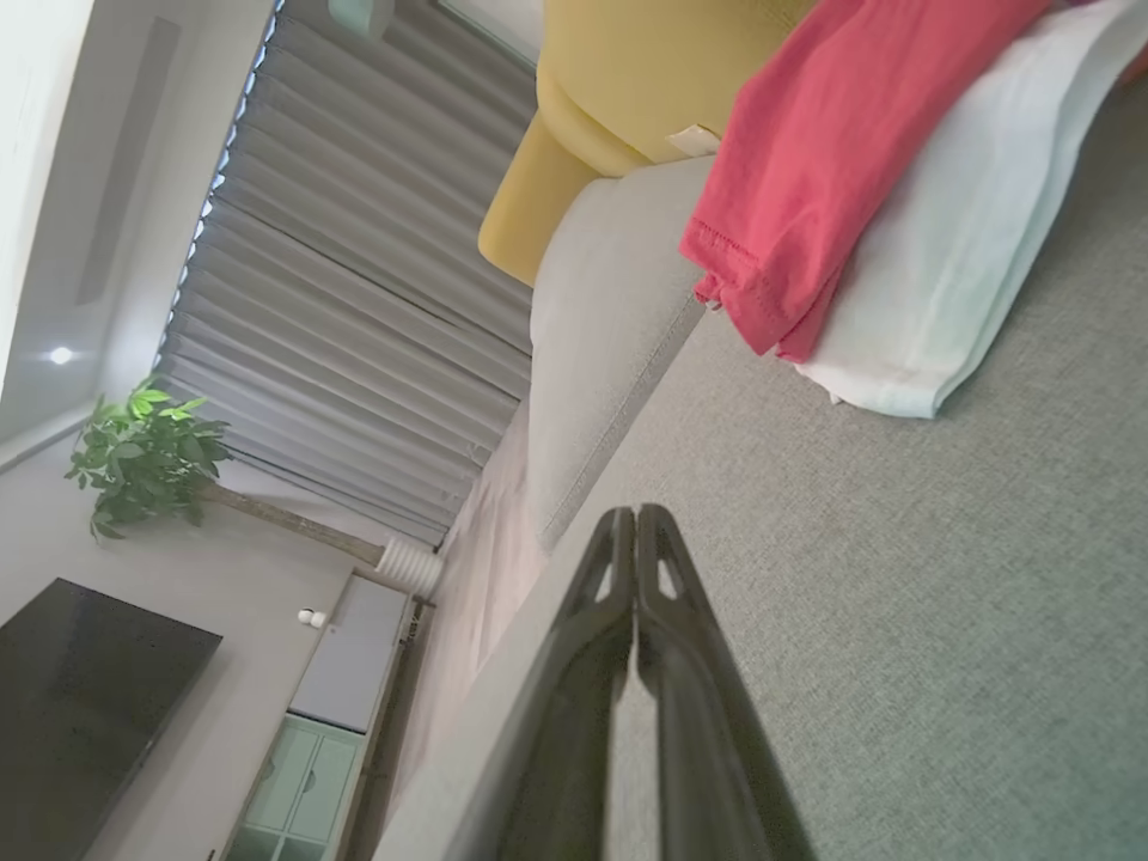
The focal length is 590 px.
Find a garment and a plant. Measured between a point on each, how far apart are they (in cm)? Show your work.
Garment: at (886, 175), depth ≈ 17.6 cm
Plant: at (144, 459), depth ≈ 286.5 cm
Gap in the image plane ≈ 249.3 cm
Depth gap = 286.5 − 17.6 = 268.9 cm
Distance = √(gap in the image plane² + depth gap²) = √(249.3² + 268.9²) = 366.7 cm
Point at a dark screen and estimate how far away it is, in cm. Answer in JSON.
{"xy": [18, 706], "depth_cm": 194.2}
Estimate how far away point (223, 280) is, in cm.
340.2
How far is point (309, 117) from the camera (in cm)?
312.4
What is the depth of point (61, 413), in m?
3.37
